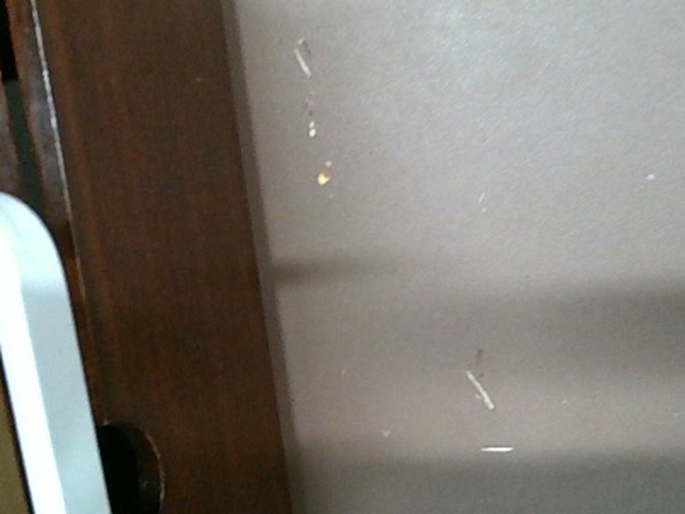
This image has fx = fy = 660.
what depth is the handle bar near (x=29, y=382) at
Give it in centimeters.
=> Around 11.7 centimeters.
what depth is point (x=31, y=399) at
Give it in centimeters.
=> Around 11.8 centimeters.
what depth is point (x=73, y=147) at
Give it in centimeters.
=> Around 16.7 centimeters.
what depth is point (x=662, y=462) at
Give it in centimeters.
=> Around 23.4 centimeters.
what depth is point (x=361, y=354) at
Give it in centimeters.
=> Around 26.4 centimeters.
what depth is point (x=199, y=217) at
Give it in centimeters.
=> Around 22.4 centimeters.
